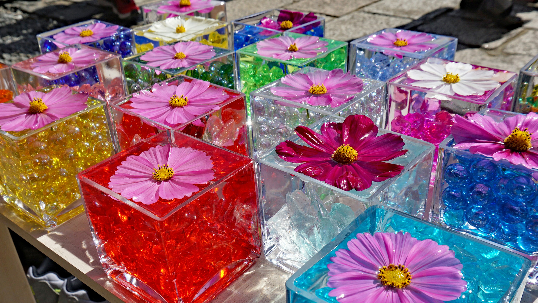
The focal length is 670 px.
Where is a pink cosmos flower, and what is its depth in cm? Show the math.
Position in the image: (396, 277)
Endpoints: (328, 270), (466, 284)
Size in the image = √((466 − 328)² + (284 − 270)²) = 139 px
Actual size ≈ 7.8 cm
Depth = focal length × actual size / size in the image = 670 × 7.8 / 139 = 37.6 cm
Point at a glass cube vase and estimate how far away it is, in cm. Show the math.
Position in the image: (176, 230)
Endpoints: (95, 243), (258, 217)
Size in the image = √((258 − 95)² + (243 − 217)²) = 165 px
Actual size ≈ 11.4 cm
Depth = focal length × actual size / size in the image = 670 × 11.4 / 165 = 46.3 cm
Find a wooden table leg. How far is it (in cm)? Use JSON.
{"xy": [2, 295], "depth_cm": 76.6}
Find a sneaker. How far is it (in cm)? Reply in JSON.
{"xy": [48, 292], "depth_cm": 96.9}
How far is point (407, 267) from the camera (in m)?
0.382
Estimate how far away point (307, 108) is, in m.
0.514
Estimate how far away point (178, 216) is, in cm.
42.6
